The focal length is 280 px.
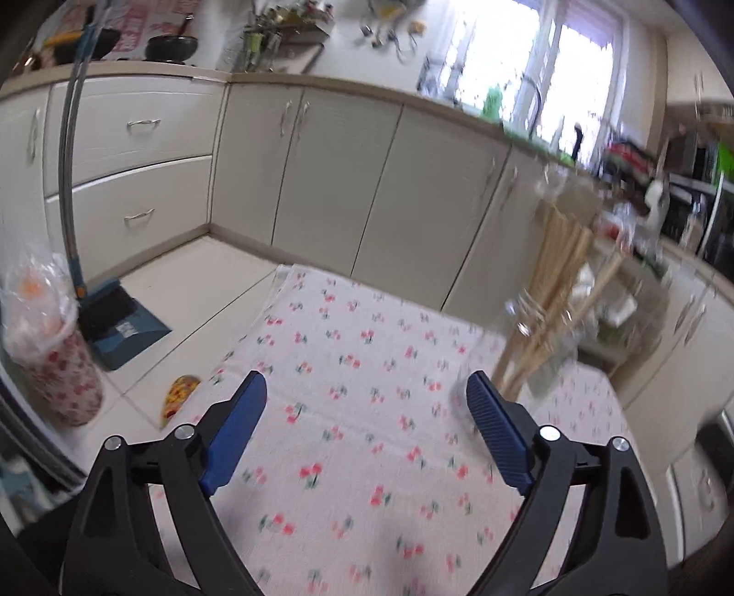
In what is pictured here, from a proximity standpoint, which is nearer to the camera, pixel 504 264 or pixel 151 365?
pixel 151 365

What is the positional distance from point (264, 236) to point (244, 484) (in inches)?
45.86

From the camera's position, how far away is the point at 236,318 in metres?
0.876

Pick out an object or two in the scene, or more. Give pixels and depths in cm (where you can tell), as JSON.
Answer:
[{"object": "chopsticks", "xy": [558, 275], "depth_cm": 19.7}, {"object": "tablecloth", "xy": [349, 413], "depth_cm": 19.9}, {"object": "flowered bin", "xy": [60, 367]}]

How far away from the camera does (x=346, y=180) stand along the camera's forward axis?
3.122ft

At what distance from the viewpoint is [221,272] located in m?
1.050

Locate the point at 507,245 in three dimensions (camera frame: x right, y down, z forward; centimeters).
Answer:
(49.3, -18.6, 88.6)

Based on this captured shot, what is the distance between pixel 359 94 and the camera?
0.787 metres

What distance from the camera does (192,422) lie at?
0.149 meters

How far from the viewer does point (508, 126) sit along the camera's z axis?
70.7 cm

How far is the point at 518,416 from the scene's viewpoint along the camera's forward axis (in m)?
0.077

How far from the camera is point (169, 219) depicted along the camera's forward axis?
94.2 centimetres

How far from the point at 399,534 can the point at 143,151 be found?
116.1 centimetres

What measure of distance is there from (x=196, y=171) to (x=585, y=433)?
4.660ft

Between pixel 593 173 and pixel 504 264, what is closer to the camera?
pixel 504 264

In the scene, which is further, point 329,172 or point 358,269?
point 358,269

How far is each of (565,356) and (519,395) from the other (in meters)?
0.054

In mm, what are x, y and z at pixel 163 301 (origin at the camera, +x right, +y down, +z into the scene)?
(-712, 10, 811)
